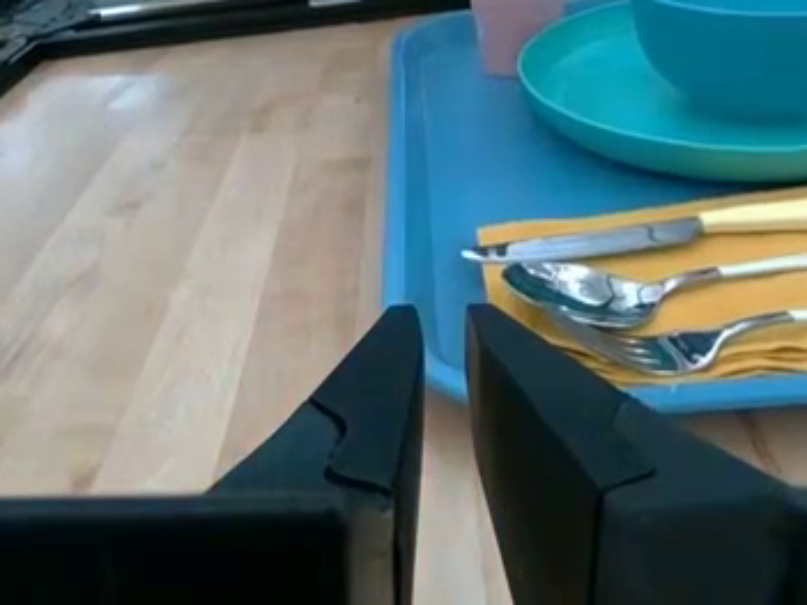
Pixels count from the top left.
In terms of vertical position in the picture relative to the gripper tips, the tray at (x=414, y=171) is further up.
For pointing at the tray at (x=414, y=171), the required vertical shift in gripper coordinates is down.
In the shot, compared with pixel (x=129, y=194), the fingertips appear lower.
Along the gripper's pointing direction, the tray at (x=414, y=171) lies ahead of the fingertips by 30.2 centimetres.
